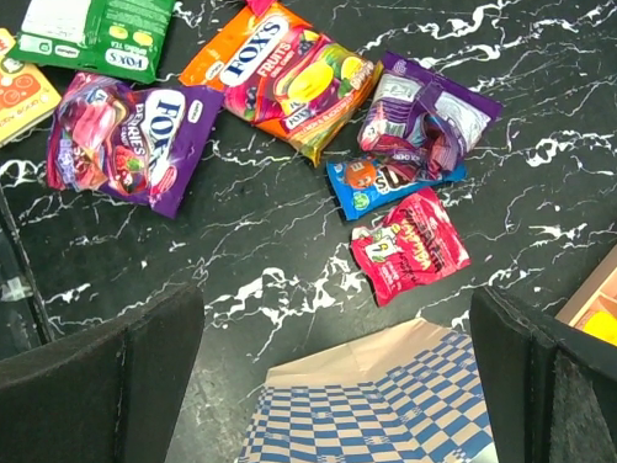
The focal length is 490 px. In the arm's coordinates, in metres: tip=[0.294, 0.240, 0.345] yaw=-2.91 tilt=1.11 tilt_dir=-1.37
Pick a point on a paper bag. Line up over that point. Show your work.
Paper bag: at (381, 410)
Where the gripper would land: (321, 334)
Offset right in the image ≈ 0.030 m
Offset up in the image ≈ -0.049 m
Image right, in the arm's axes = (cos(yaw), sin(yaw)) = (cos(-2.91), sin(-2.91)) = (-0.973, -0.230)
Image up, in the arm's axes = (-sin(yaw), cos(yaw)) = (0.230, -0.973)
Move = offset right × image right + offset up × image up = 0.030 × (-0.973, -0.230) + (-0.049) × (0.230, -0.973) = (-0.040, 0.041) m
Target = tip + move = (0.294, 0.240) + (-0.040, 0.041) = (0.254, 0.281) m
Length of the move = √((-0.040)² + 0.041²) = 0.057 m
Lined up before moving (within 0.02 m)? 0.057 ≥ 0.02, so no
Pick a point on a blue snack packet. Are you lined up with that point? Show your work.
Blue snack packet: at (365, 182)
Where the gripper would land: (321, 334)
Offset right in the image ≈ 0.039 m
Offset up in the image ≈ 0.144 m
Image right, in the arm's axes = (cos(yaw), sin(yaw)) = (cos(-2.91), sin(-2.91)) = (-0.973, -0.230)
Image up, in the arm's axes = (-sin(yaw), cos(yaw)) = (0.230, -0.973)
Move = offset right × image right + offset up × image up = 0.039 × (-0.973, -0.230) + 0.144 × (0.230, -0.973) = (-0.005, -0.149) m
Target = tip + move = (0.294, 0.240) + (-0.005, -0.149) = (0.289, 0.091) m
Length of the move = √((-0.005)² + (-0.149)²) = 0.149 m
Lined up (within 0.02 m)? 0.149 ≥ 0.02, so no
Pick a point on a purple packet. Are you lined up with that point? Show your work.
Purple packet: at (126, 143)
Where the gripper would land: (321, 334)
Offset right in the image ≈ -0.185 m
Offset up in the image ≈ 0.170 m
Image right, in the arm's axes = (cos(yaw), sin(yaw)) = (cos(-2.91), sin(-2.91)) = (-0.973, -0.230)
Image up, in the arm's axes = (-sin(yaw), cos(yaw)) = (0.230, -0.973)
Move = offset right × image right + offset up × image up = -0.185 × (-0.973, -0.230) + 0.170 × (0.230, -0.973) = (0.219, -0.123) m
Target = tip + move = (0.294, 0.240) + (0.219, -0.123) = (0.513, 0.117) m
Length of the move = √(0.219² + (-0.123)²) = 0.251 m
Lined up (within 0.02 m)? 0.251 ≥ 0.02, so no
